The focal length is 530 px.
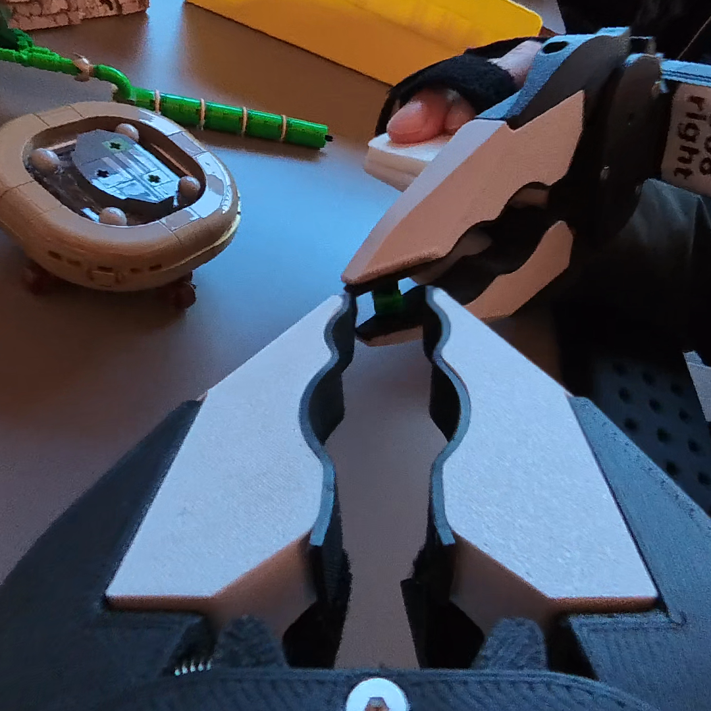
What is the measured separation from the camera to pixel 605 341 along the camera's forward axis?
0.337 metres

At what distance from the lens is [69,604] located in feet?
0.219

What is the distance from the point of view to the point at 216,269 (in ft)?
0.957

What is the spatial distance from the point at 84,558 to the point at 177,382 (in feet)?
0.601

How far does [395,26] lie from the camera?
42.2 cm

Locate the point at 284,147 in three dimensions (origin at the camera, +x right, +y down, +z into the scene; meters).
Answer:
(-0.048, -0.145, 0.369)

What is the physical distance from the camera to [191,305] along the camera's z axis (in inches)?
10.49

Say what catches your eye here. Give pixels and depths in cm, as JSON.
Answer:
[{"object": "green bamboo stalk", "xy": [199, 108], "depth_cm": 33.8}, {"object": "brown table", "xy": [281, 232], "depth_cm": 32.4}]

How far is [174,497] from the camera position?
0.079 meters

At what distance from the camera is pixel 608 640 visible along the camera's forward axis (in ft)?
0.191

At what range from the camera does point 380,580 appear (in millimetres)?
228

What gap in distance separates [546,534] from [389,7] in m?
0.454

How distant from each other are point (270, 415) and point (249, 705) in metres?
0.047

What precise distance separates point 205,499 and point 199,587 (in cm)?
1.4

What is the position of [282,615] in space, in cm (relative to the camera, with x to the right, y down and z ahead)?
(-1.0, 3.5, 7.4)
